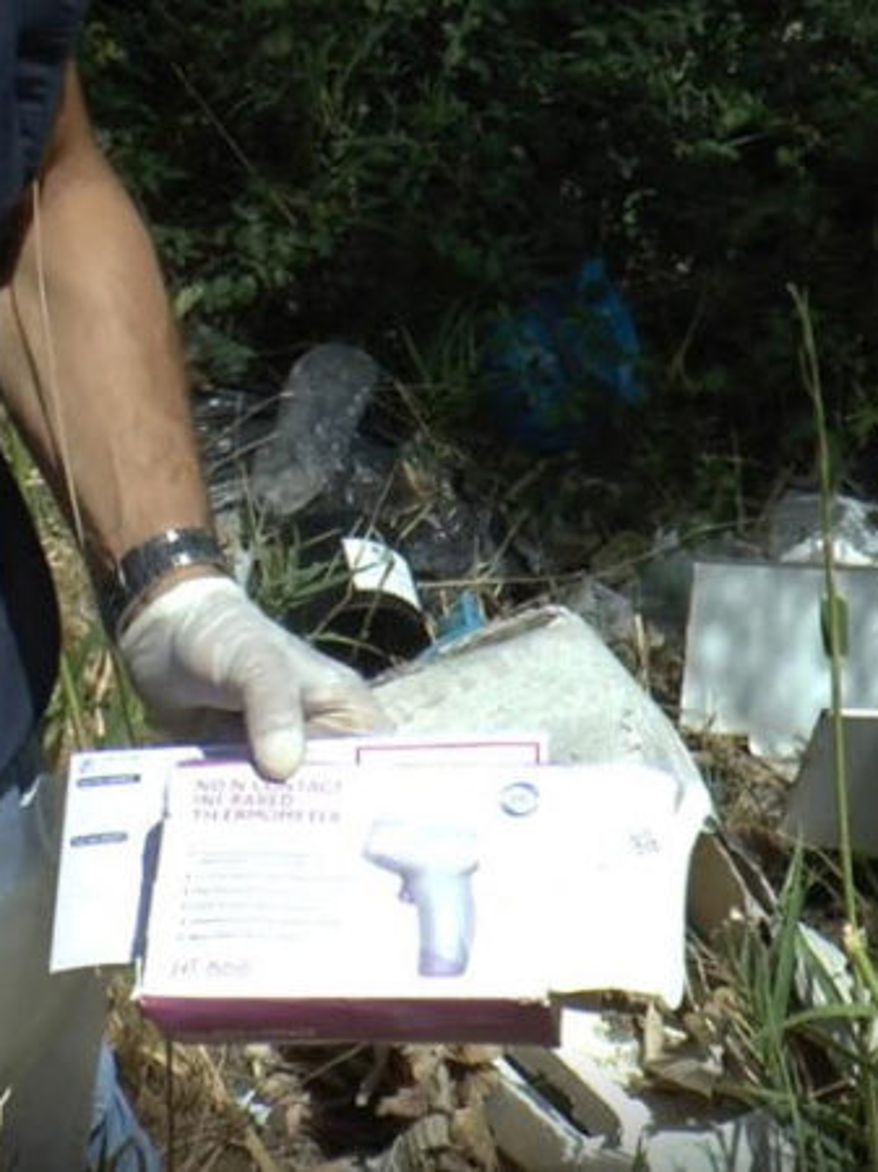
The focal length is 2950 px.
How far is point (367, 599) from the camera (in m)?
3.562
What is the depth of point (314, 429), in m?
4.098
